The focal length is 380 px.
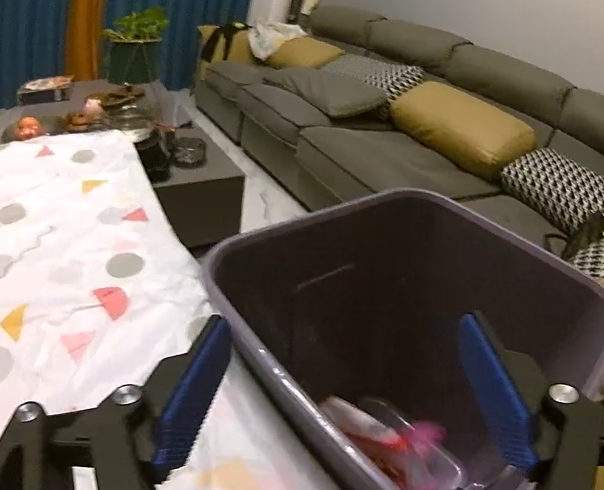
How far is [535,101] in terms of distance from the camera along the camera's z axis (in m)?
1.326

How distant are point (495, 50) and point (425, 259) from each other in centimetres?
183.0

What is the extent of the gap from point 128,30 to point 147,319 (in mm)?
1235

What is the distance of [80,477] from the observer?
0.143m

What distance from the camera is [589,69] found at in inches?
47.48

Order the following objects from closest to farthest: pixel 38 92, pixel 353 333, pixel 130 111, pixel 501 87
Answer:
1. pixel 353 333
2. pixel 130 111
3. pixel 38 92
4. pixel 501 87

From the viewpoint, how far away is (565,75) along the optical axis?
131.9 cm

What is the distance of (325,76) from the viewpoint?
1.775 metres

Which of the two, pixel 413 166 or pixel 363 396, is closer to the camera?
pixel 363 396

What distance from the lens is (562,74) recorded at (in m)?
1.331

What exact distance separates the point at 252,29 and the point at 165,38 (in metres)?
0.872

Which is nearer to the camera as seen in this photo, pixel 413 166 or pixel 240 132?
pixel 413 166

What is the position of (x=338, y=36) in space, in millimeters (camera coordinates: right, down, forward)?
(221, -1406, 2274)

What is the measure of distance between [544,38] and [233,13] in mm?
2548

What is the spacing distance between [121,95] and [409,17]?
1.970 m

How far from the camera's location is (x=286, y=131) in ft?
5.069

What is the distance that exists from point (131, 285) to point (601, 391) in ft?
1.688

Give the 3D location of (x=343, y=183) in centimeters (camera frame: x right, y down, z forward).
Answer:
(14.1, -21.4, 128.9)

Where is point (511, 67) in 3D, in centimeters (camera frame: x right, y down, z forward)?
(94.7, -81.6, 140.5)

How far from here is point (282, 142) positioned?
1619 mm

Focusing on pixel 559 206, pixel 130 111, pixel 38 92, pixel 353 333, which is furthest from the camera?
pixel 38 92

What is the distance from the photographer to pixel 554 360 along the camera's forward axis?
0.251m

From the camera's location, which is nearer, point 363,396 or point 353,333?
point 353,333
